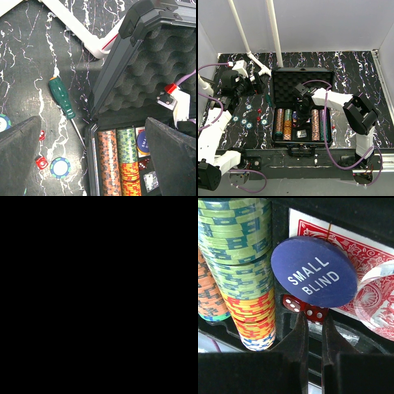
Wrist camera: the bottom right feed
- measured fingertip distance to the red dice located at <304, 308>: 0.013 m
